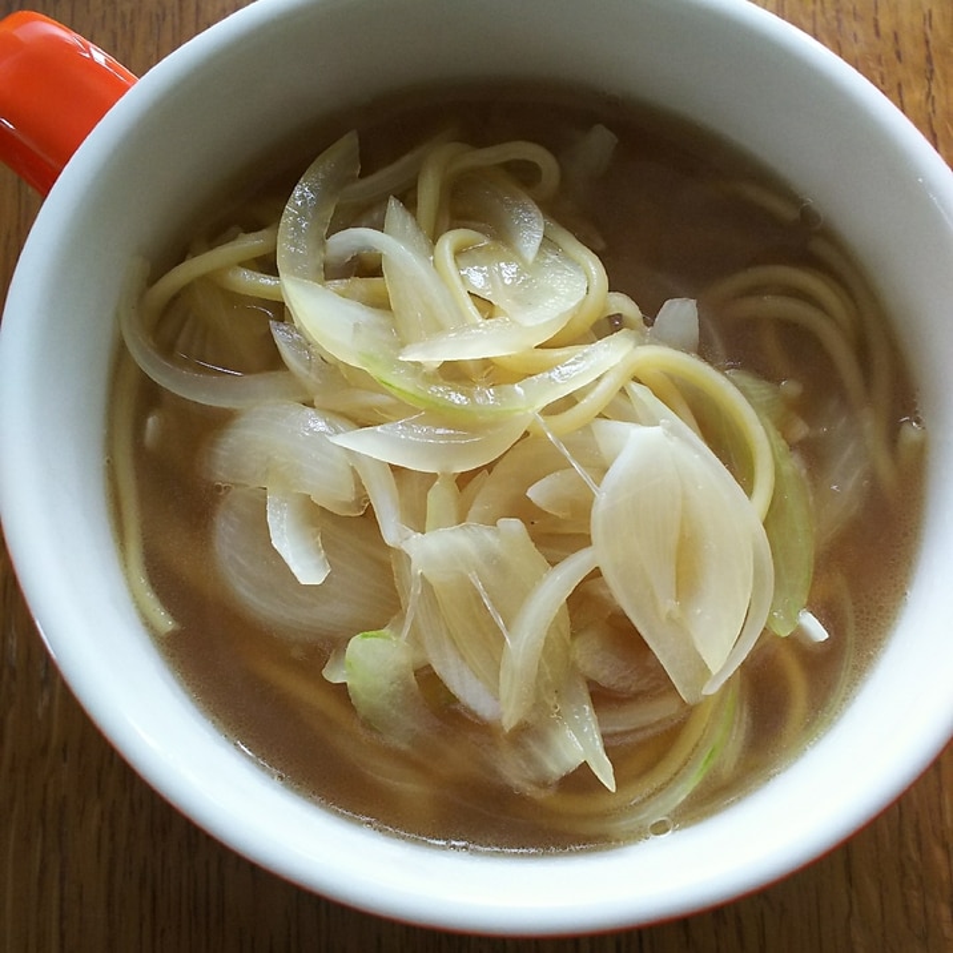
Prompt: Is the sliced onion at pixel (683, 554) more than 10 mm in width? Write 1 for yes and 0 for no.
Response: 1

Prompt: Find the depth of the sliced onion at pixel (683, 554). Give it in millimetres.
Response: 209 mm

